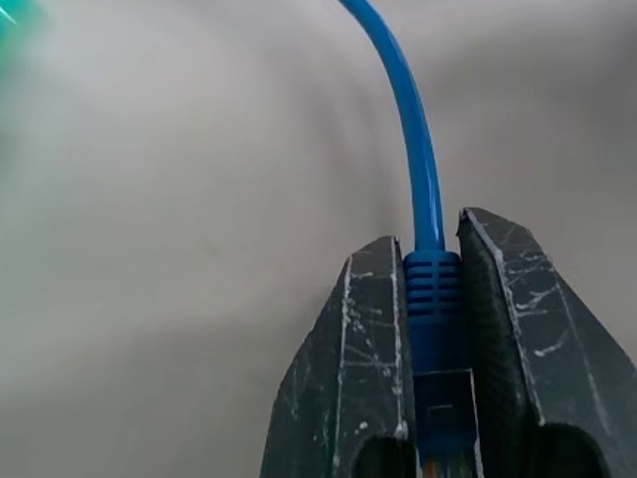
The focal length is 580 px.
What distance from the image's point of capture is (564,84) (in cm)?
13.1

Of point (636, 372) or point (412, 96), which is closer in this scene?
point (636, 372)

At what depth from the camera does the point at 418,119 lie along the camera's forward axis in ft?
0.341

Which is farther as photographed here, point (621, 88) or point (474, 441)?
point (621, 88)

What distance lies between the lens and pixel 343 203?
0.393 feet

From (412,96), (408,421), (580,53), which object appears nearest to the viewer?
(408,421)

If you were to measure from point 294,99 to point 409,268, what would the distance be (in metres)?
0.067

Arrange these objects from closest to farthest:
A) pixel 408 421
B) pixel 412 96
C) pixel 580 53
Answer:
1. pixel 408 421
2. pixel 412 96
3. pixel 580 53

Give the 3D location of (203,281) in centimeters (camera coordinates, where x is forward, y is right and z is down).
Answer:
(11.5, -2.2, 0.8)

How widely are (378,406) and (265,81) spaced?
10.1cm

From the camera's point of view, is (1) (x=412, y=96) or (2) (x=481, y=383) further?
(1) (x=412, y=96)

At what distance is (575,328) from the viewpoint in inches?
2.52

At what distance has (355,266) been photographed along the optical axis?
0.081m

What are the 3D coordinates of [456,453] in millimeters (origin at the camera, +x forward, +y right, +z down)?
(76, 18, 28)

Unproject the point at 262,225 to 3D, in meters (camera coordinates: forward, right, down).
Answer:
(0.120, -0.011, -0.003)

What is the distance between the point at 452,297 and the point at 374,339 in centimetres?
2.1

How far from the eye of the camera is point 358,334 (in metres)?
0.068

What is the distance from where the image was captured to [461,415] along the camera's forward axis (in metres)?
0.077

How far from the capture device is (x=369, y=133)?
13.0cm

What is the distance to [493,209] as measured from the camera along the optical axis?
0.371ft

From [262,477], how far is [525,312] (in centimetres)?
3.4

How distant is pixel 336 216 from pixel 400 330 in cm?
5.3
